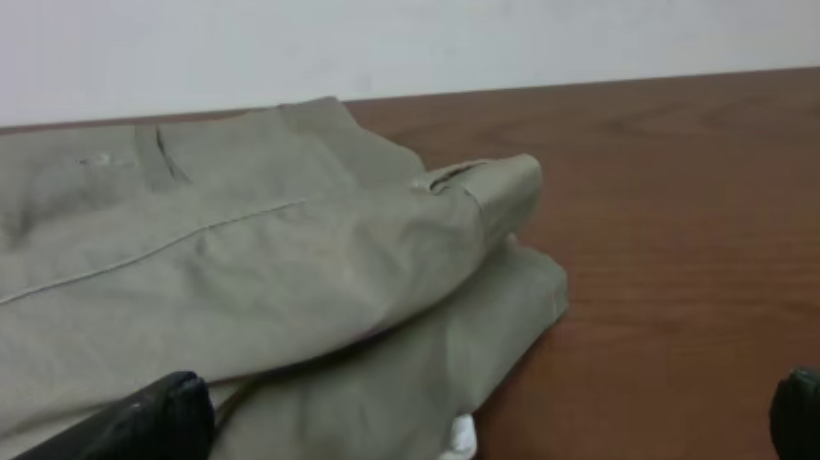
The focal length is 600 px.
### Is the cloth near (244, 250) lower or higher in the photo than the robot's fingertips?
In the photo, the cloth near (244, 250) appears higher than the robot's fingertips.

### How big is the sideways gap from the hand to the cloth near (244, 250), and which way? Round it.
Estimate: 8 cm to the left.

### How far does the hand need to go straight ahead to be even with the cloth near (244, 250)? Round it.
9 cm more.

